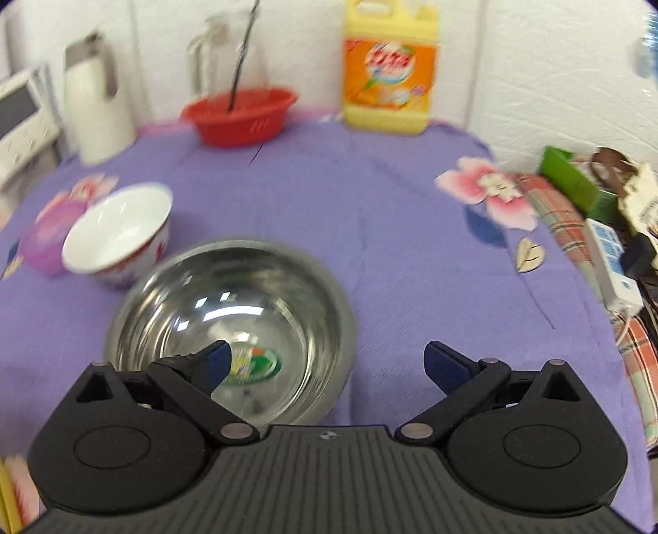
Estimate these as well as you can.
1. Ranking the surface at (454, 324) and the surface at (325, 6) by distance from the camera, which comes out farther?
the surface at (325, 6)
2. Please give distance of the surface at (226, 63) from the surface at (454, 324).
42.9 centimetres
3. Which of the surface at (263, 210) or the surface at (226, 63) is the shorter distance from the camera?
the surface at (263, 210)
